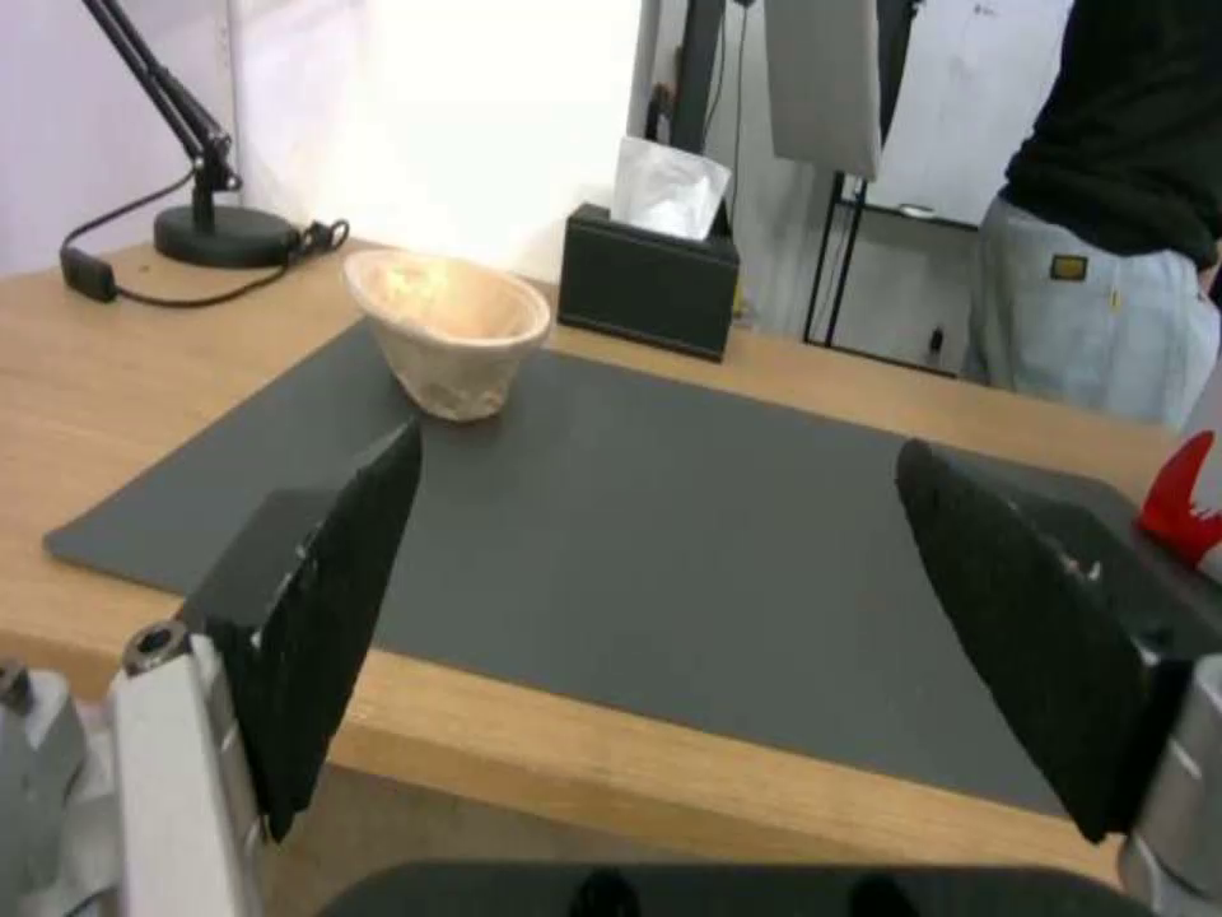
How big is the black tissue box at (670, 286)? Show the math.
Actual span ≈ 19.7 cm
Endpoints: (563, 261), (734, 301)
Span in pixels = √((734 - 563)² + (301 - 261)²) = 176 px
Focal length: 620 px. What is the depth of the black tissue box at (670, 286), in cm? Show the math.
Depth = focal length × actual span / span in pixels = 620 × 19.7 / 176 = 69.4 cm
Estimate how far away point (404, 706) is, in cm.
27.9
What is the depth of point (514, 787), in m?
0.272
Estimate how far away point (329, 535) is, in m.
0.094
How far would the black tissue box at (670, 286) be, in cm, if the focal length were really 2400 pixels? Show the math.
Depth = focal length × actual span / span in pixels = 2400 × 19.7 / 176 = 268.6 cm
